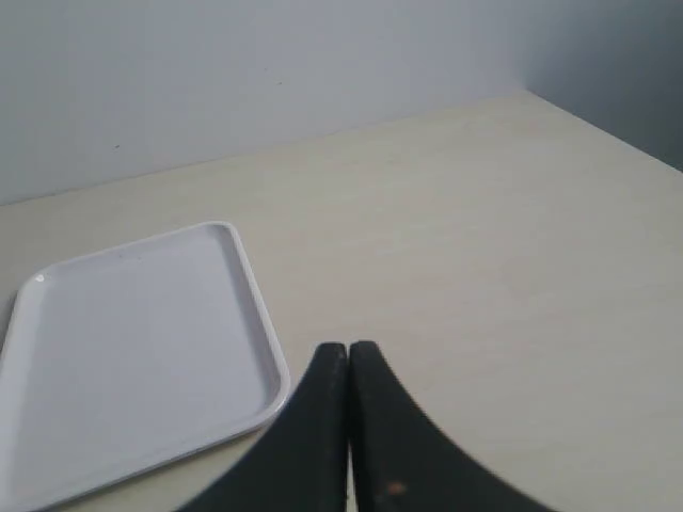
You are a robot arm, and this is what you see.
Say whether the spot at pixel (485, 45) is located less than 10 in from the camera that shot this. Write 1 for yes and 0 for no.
0
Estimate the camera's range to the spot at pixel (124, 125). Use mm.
613 mm or so.
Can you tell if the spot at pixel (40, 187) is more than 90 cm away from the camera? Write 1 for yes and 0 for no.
0
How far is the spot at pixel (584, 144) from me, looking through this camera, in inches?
It's roughly 23.4 in from the lens.
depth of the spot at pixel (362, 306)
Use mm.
409 mm, roughly.
